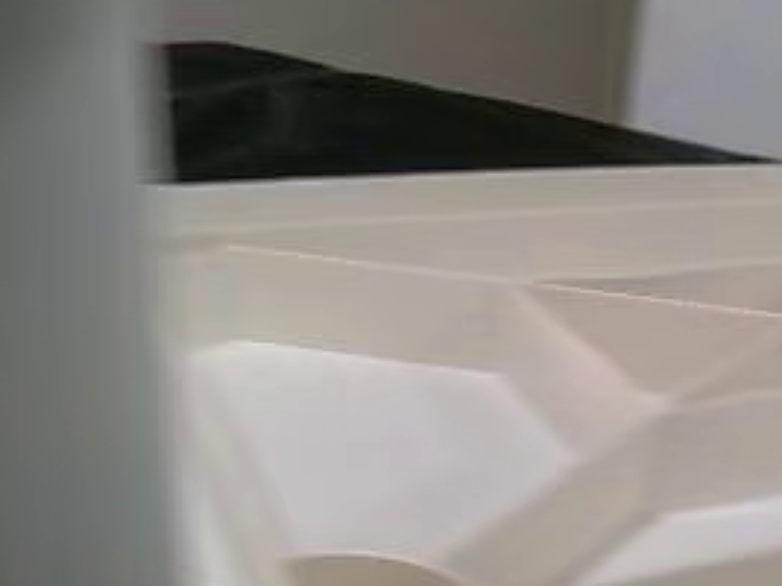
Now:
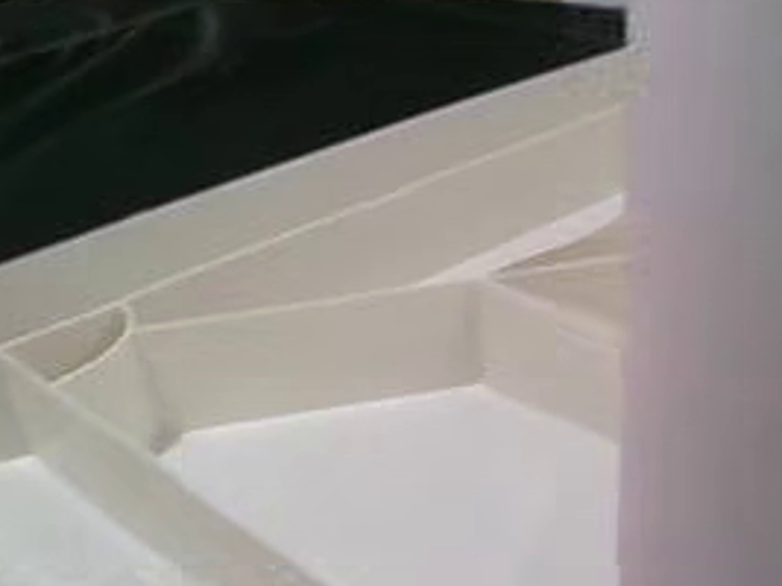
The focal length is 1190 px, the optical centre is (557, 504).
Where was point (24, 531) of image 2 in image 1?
out of view
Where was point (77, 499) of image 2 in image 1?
out of view
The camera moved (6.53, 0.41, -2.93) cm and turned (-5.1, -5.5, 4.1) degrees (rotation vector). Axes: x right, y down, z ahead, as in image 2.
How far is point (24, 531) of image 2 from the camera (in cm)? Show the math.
Match in image 1: out of view, so can't triangulate
Estimated depth: about 23.6 cm
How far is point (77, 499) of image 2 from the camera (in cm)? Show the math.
Match in image 1: out of view, so can't triangulate
Estimated depth: about 24.5 cm
